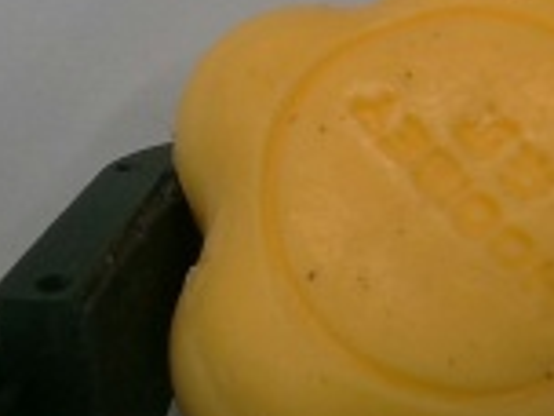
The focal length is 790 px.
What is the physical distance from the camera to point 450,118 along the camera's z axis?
0.068 metres

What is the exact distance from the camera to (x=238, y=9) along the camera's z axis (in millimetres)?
121

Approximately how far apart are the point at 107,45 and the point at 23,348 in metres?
0.062

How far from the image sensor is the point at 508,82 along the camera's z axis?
0.067 metres

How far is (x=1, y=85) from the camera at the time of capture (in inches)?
4.80

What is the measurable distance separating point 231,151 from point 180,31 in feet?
0.175

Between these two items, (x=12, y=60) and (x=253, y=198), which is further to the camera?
(x=12, y=60)

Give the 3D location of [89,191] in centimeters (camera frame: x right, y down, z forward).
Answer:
(-2.0, -0.2, 8.7)

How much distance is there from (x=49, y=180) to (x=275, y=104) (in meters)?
0.054

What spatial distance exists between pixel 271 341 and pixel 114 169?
34 mm

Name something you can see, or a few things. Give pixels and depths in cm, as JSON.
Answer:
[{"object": "yellow flower-shaped soap", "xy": [475, 242], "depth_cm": 6.7}]

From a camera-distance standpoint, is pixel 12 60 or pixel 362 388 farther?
pixel 12 60

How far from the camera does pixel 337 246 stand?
0.069 meters

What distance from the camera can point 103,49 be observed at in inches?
4.80

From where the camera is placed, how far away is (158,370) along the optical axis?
84 mm

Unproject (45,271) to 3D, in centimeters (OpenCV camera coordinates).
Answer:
(-2.0, 0.6, 7.4)

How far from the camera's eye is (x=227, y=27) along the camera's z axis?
0.121 m
